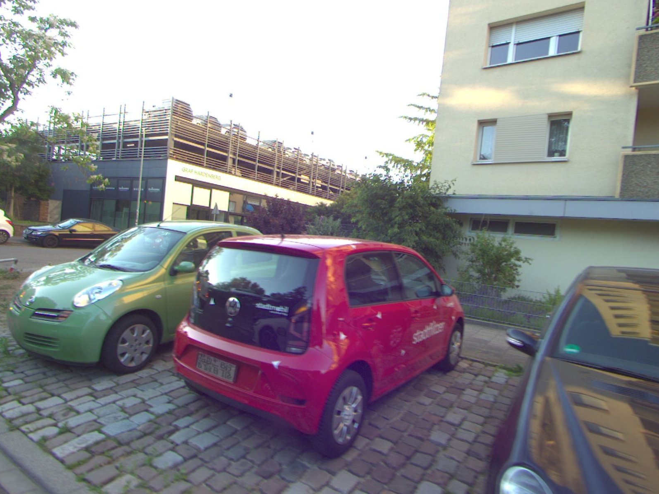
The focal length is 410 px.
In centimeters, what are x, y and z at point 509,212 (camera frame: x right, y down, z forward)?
(483, -89, 1114)

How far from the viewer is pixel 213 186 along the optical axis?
30.3m

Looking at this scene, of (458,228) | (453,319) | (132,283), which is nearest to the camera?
(132,283)

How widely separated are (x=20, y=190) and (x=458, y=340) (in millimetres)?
35971

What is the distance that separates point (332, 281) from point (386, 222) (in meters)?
9.80

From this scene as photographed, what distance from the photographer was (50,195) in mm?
29941

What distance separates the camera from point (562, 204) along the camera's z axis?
10465 millimetres

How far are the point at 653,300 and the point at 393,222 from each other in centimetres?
903

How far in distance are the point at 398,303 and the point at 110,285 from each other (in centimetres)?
279

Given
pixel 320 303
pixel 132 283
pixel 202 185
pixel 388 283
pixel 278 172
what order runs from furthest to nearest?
pixel 278 172
pixel 202 185
pixel 132 283
pixel 388 283
pixel 320 303

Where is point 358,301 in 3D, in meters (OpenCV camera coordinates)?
(0.21, 0.39, 3.00)

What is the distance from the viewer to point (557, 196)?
36.4ft

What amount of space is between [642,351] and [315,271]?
8.47 ft

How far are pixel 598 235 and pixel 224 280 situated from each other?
10.7 metres

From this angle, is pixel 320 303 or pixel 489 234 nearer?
pixel 320 303

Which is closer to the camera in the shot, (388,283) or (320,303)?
(320,303)

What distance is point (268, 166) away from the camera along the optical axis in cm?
4159

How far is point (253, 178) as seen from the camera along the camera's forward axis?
111ft

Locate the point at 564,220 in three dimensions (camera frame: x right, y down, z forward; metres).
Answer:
(6.25, -0.66, 11.08)

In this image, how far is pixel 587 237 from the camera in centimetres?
1081

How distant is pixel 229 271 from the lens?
11.6 ft

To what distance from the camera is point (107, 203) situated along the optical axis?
35.4 metres
